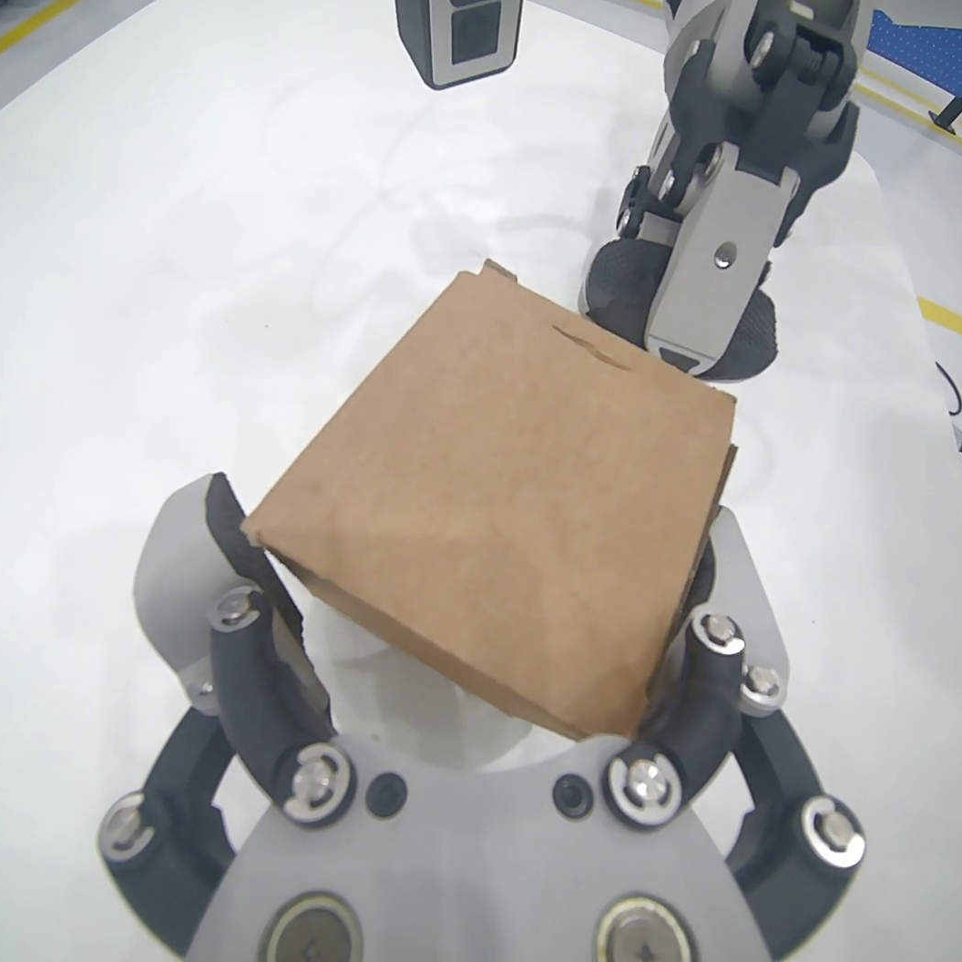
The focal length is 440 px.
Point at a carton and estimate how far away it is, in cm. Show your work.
Position in the image: (496, 493)
Edges: (346, 401), (685, 591)
Apparent span = √((685 - 346)² + (591 - 401)²) = 389 px
True span ≈ 8.7 cm
Depth = focal length × true span / apparent span = 440 × 8.7 / 389 = 9.8 cm
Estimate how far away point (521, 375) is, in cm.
10.6
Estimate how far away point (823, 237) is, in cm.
30.6
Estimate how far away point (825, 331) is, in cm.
26.4
